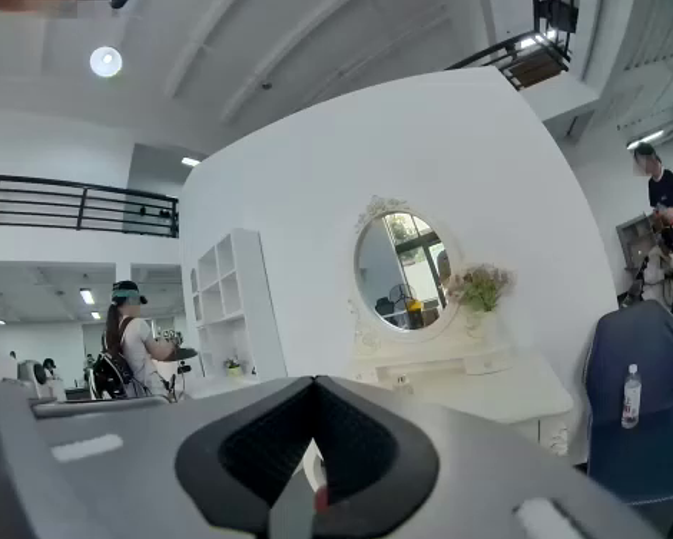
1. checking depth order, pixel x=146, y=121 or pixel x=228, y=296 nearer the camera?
pixel x=228, y=296
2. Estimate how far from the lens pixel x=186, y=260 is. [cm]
approx. 260 centimeters
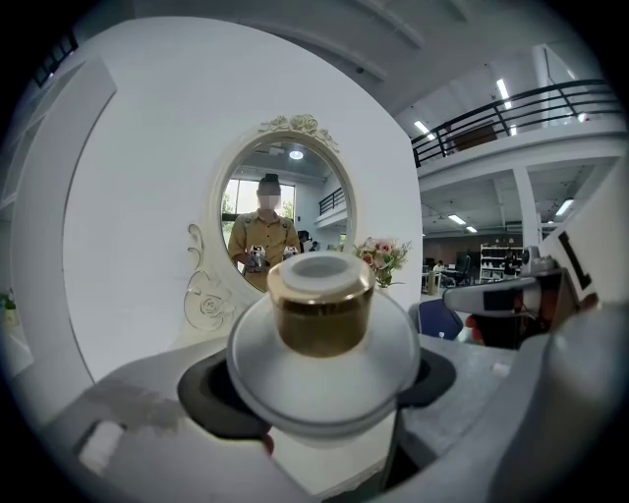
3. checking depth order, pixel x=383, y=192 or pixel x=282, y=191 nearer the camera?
pixel x=282, y=191
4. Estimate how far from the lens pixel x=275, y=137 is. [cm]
approx. 41 centimeters
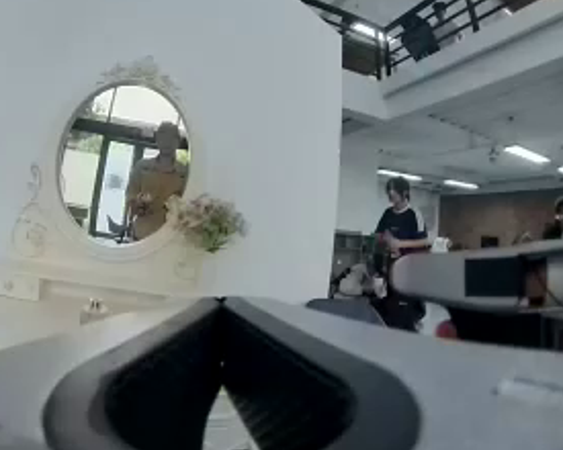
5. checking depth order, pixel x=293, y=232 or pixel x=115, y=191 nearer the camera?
pixel x=115, y=191
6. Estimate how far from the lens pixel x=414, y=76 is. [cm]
approx. 266 centimeters
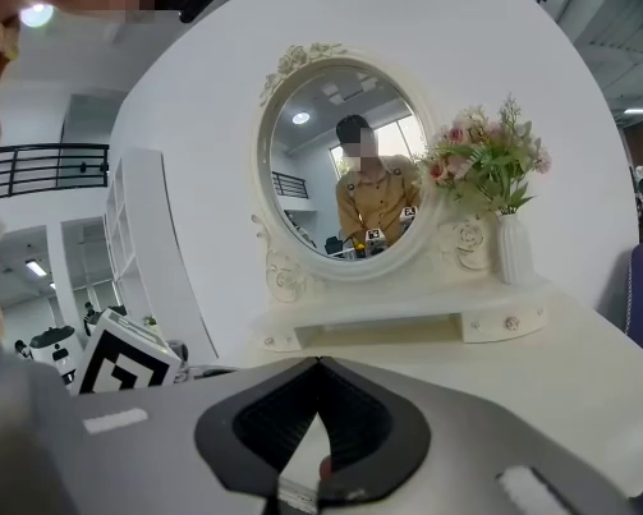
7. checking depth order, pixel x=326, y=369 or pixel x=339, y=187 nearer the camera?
pixel x=326, y=369
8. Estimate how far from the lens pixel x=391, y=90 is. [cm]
approx. 37 centimeters
